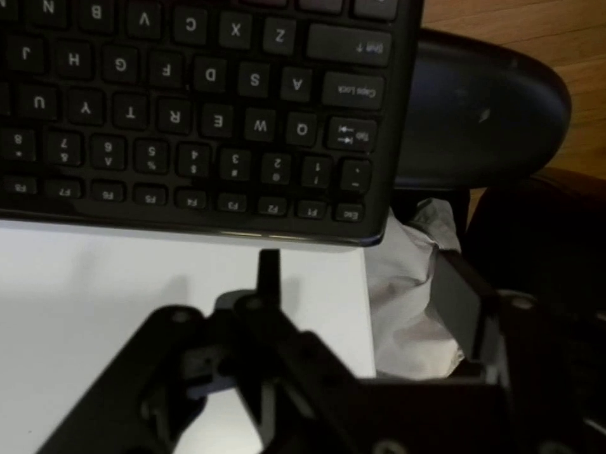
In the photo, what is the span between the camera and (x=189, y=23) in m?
0.191

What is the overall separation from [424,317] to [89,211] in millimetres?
370

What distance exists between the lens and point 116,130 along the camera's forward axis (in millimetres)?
201

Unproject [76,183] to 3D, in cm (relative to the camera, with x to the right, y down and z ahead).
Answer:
(-10.2, -2.0, 20.2)

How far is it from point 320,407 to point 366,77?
16.3 cm

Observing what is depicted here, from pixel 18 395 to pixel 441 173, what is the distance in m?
0.294

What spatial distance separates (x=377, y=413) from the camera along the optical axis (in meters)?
0.079

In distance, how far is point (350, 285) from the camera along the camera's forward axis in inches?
10.23

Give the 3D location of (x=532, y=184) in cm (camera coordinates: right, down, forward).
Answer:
(22.6, -4.2, 47.9)

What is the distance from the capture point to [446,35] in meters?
0.286

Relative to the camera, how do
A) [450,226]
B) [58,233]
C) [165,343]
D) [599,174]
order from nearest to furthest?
1. [165,343]
2. [58,233]
3. [450,226]
4. [599,174]

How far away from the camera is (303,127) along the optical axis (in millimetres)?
211

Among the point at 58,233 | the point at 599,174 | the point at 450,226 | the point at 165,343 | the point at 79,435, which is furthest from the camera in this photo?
the point at 599,174

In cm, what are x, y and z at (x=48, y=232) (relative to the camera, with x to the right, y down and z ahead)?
(-12.9, 0.3, 22.8)

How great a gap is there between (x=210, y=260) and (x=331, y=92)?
4.12 inches

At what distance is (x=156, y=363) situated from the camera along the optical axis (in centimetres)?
9.7

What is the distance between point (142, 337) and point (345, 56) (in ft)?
0.496

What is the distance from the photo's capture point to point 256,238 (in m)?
0.229

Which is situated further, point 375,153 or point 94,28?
point 375,153

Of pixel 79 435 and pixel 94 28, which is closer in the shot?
pixel 79 435

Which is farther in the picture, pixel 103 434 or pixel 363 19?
pixel 363 19

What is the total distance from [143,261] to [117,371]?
15.2 cm

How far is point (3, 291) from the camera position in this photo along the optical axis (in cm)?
23.2
